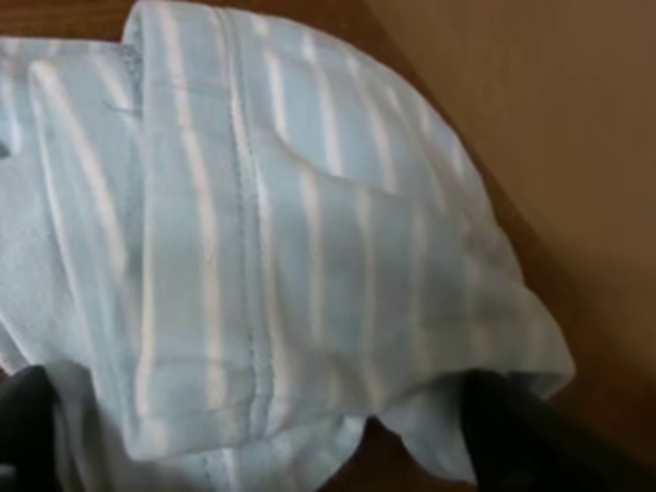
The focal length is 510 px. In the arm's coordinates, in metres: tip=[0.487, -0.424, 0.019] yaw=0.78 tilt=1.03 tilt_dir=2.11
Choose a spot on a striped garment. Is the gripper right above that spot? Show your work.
Striped garment: pixel (223, 246)
Where the gripper would land: (269, 393)
Gap right in the picture ≈ -0.015 m
Gap up in the picture ≈ 0.019 m
Picture right, in the arm's axes = (cos(yaw), sin(yaw)) = (cos(0.78), sin(0.78)) = (0.711, 0.703)
Picture up, in the arm's axes = (-sin(yaw), cos(yaw)) = (-0.703, 0.711)
Move = gap right · picture right + gap up · picture up = -0.015 · (0.711, 0.703) + 0.019 · (-0.703, 0.711) = (-0.024, 0.003) m
Goal = tip + move = (0.487, -0.424) + (-0.024, 0.003) = (0.463, -0.421) m
Distance to move = √((-0.024)² + 0.003²) = 0.024 m
Lined up (within 0.02 m)? 0.024 ≥ 0.02, so no
